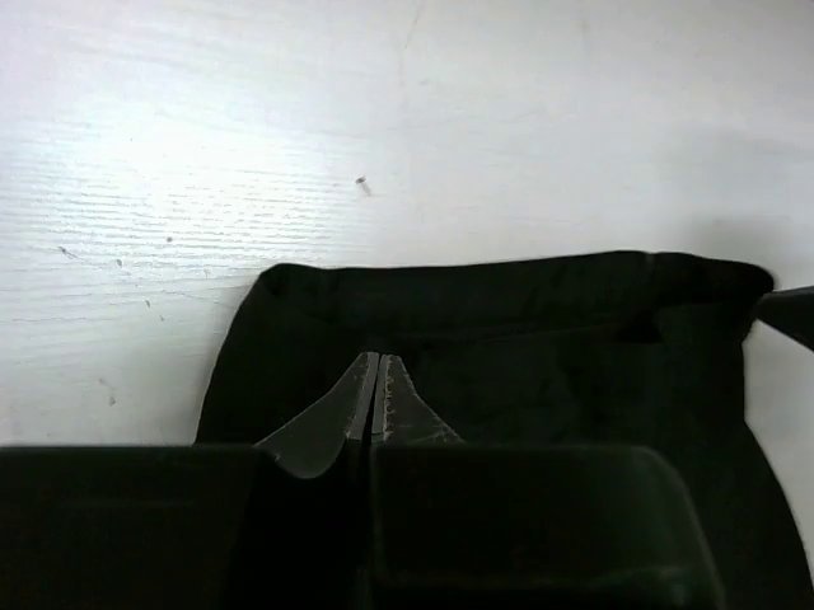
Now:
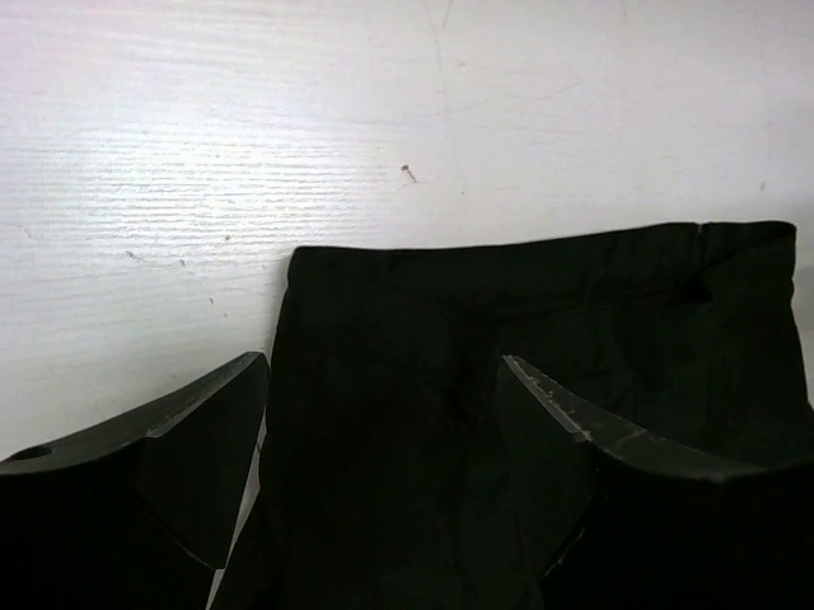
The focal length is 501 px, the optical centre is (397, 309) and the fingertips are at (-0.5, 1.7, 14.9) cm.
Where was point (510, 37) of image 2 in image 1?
[475, 59]
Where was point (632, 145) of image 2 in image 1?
[590, 173]
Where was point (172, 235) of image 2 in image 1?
[109, 233]
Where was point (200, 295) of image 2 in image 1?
[136, 297]
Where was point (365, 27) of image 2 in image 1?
[328, 38]
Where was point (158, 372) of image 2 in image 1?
[84, 376]
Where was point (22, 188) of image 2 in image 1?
out of view
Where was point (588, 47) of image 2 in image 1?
[552, 76]
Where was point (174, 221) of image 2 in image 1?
[113, 219]
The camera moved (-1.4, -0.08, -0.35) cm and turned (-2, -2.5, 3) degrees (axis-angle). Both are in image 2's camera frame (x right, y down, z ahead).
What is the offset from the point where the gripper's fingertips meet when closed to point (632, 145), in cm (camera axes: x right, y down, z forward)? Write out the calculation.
In image 1: (590, 173)
Lens distortion: small, but the parallax is too slight for a reliable depth
Depth ≈ 28.6 cm
Right of the camera ≈ 13.6 cm
Down from the camera ≈ -9.5 cm
From the fingertips = (right, down, depth) − fingertips = (13.6, -9.5, 28.6) − (-0.5, 1.7, 14.9) = (14.1, -11.2, 13.7) cm
Between the fingers? no
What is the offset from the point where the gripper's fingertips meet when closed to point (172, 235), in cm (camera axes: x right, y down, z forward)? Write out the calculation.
In image 1: (109, 233)
Lens distortion: small
With the camera's turn undone = (109, 233) rotated by (2, 2.5, -3) degrees = (132, 231)
Parallax in x = 132 − 172 = -40 px
Pixels from centre = 132 − 397 = -265 px
Depth = (focal length × move right − pixels from centre × move ahead) ÷ parallax = (501 × (-1.4) − (-265) × (-0.35)) ÷ (-40) = (-701.4 − 92.75) ÷ (-40) = -794.15 ÷ (-40) = 19.9 cm
Right of the camera = (x − centre x) × depth ÷ focal length = (172 − 397) × 19.9 ÷ 501 = -8.9 cm
Down from the camera = (y − centre y) × depth ÷ focal length = (235 − 309) × 19.9 ÷ 501 = -2.9 cm
From the fingertips = (right, down, depth) − fingertips = (-8.9, -2.9, 19.9) − (-0.5, 1.7, 14.9) = (-8.4, -4.6, 5.0) cm
Between the fingers? no
